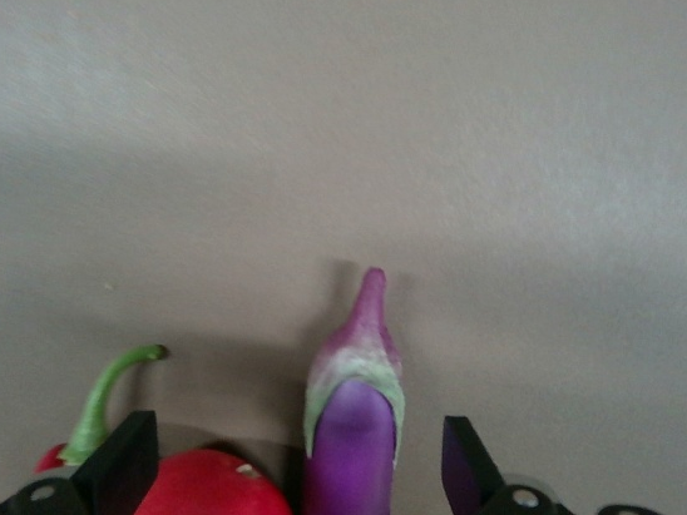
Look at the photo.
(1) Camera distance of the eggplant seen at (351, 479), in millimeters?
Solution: The eggplant seen at (351, 479) sits about 167 mm away.
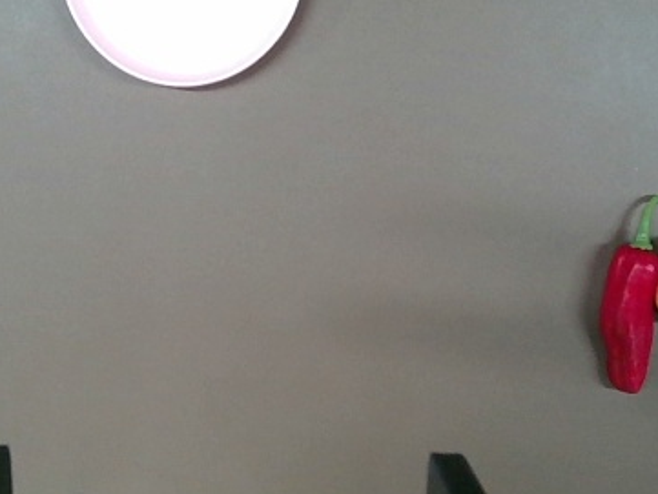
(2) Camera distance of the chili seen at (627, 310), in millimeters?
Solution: The chili seen at (627, 310) sits about 615 mm away.
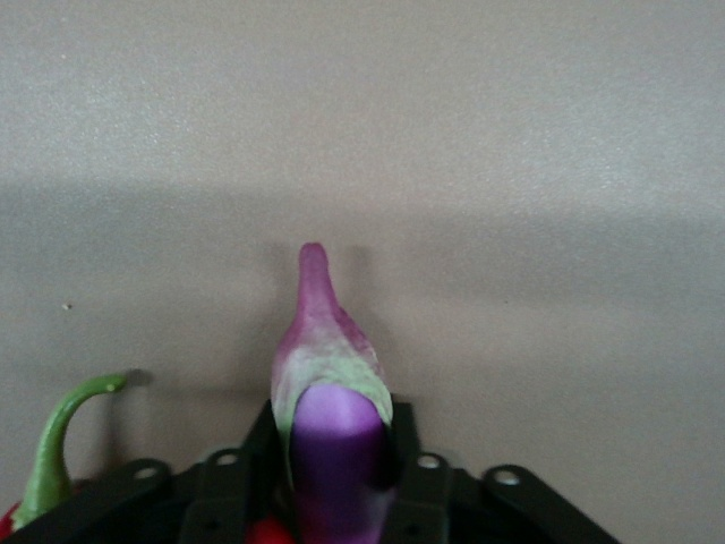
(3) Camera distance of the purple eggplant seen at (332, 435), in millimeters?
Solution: The purple eggplant seen at (332, 435) sits about 121 mm away.
